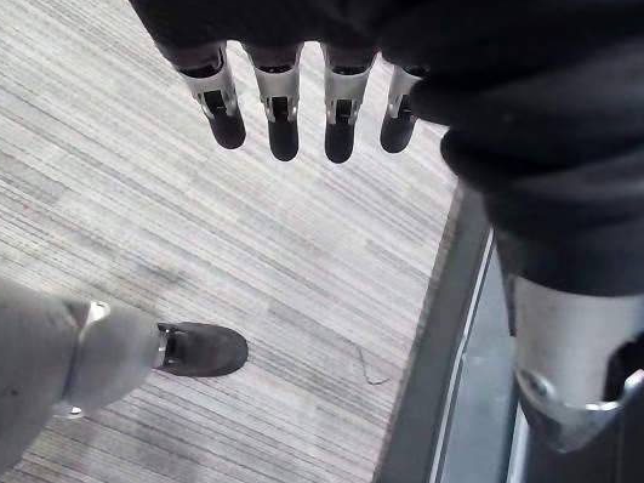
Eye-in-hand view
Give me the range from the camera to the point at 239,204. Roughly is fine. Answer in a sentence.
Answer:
The camera is separated from the point at 239,204 by 59 centimetres.
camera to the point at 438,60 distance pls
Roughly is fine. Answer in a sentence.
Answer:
The z-distance from the camera to the point at 438,60 is 6 centimetres.
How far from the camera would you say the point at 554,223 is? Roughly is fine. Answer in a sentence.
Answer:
From the viewpoint of this photo, the point at 554,223 is 7 centimetres away.
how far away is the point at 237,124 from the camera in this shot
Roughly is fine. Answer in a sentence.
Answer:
The distance from the camera to the point at 237,124 is 16 centimetres.
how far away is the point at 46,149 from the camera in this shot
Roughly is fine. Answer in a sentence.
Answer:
The point at 46,149 sits 51 centimetres from the camera.
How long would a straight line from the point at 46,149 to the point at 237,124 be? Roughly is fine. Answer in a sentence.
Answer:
The point at 46,149 and the point at 237,124 are 49 centimetres apart.
